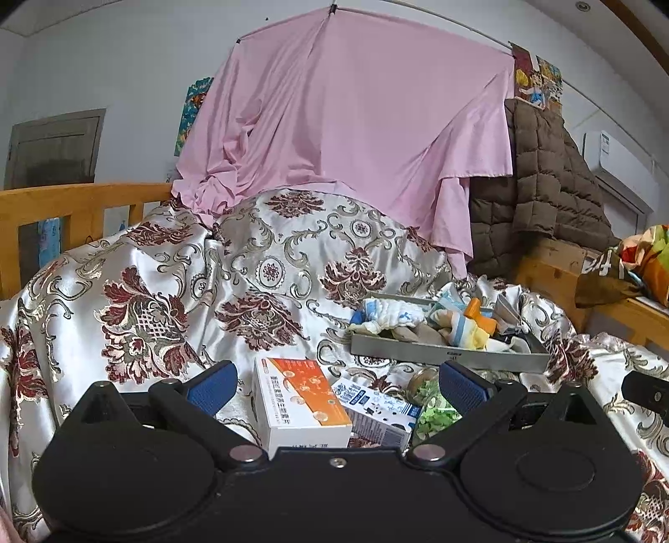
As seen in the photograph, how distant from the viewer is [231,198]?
100.2 cm

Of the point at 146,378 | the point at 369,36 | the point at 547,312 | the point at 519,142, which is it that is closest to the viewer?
the point at 146,378

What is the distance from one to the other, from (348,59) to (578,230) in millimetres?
1097

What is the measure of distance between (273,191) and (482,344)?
73.6 centimetres

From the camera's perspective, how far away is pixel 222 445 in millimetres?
61

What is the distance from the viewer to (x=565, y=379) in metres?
0.393

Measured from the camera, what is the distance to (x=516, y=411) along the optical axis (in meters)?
0.079

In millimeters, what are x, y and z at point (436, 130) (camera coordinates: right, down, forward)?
(408, -657, 1139)

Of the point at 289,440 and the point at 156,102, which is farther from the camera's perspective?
the point at 156,102

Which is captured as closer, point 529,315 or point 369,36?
point 529,315

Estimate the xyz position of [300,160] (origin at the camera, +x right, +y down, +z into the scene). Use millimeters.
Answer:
(-149, -497, 1146)

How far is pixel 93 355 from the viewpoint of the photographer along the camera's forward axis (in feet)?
0.725

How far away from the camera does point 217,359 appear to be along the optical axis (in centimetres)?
37.8

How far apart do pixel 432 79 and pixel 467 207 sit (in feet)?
2.186

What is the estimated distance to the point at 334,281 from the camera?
0.735 meters

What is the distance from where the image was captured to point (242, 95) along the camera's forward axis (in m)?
1.061

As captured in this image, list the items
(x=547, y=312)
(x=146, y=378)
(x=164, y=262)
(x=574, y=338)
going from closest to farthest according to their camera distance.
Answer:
(x=146, y=378), (x=164, y=262), (x=574, y=338), (x=547, y=312)

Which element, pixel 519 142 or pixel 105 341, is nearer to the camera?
pixel 105 341

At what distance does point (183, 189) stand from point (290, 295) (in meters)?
0.519

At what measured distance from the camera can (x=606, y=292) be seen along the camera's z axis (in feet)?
1.626

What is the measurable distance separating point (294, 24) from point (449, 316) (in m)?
1.367

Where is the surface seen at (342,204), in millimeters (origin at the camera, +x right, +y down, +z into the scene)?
(12, -245, 896)

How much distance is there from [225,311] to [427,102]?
3.837 feet
